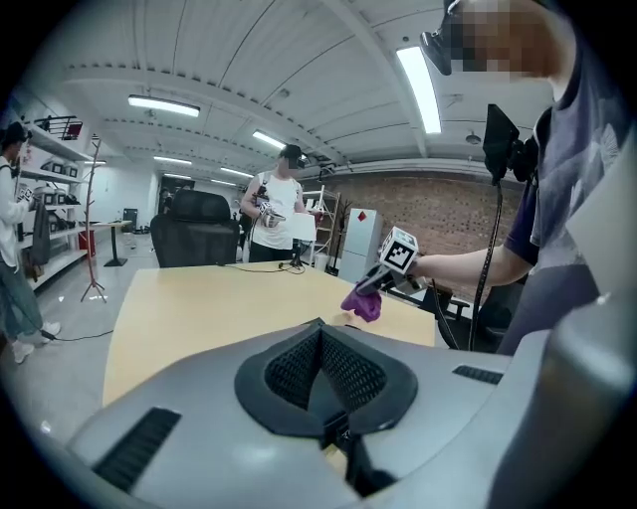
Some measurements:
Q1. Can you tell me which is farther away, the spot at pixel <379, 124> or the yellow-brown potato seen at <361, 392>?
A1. not in the image

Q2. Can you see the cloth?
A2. yes

